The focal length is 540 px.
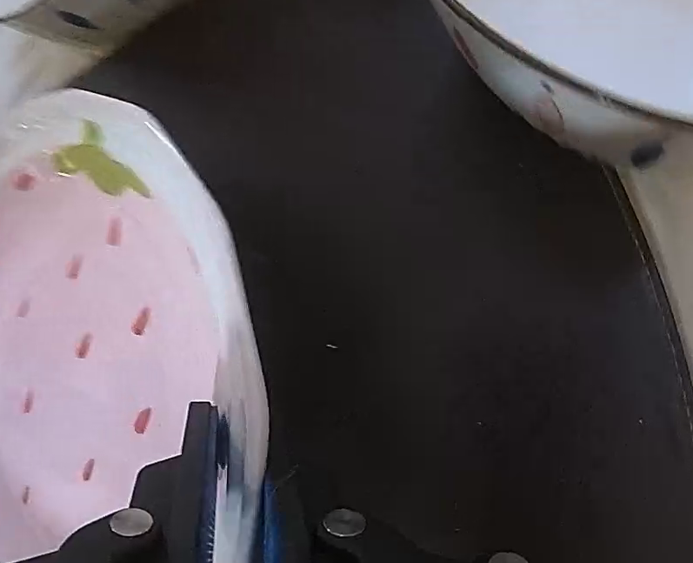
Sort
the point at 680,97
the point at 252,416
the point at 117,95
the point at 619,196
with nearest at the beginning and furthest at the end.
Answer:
the point at 680,97
the point at 252,416
the point at 619,196
the point at 117,95

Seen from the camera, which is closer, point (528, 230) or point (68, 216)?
point (528, 230)

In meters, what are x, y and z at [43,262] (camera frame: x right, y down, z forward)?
(-0.107, -0.007, 0.170)

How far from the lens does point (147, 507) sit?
8.0cm

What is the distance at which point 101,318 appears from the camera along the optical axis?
16.0 cm

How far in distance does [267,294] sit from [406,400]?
1.99 inches

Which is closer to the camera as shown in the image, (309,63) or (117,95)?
(309,63)

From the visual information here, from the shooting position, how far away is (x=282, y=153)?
161 mm

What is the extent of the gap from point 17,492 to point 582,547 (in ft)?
0.61

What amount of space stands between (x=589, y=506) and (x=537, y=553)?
0.059ft

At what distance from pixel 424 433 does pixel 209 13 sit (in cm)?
16.2

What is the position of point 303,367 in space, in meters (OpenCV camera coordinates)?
(-0.012, 0.024, 0.149)

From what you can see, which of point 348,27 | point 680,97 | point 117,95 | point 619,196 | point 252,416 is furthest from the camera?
point 117,95

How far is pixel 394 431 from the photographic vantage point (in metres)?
0.14

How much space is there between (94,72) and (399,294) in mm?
156

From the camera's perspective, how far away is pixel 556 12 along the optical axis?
0.08 metres

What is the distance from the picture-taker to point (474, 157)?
5.60 inches

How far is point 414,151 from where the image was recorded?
0.485 ft

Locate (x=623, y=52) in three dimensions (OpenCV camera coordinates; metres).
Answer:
(0.050, -0.038, 0.078)

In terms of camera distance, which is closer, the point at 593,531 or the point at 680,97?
the point at 680,97

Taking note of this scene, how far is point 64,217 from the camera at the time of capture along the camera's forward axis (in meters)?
0.17

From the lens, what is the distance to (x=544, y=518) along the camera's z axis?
12.3 centimetres

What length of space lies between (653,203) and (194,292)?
12.7cm
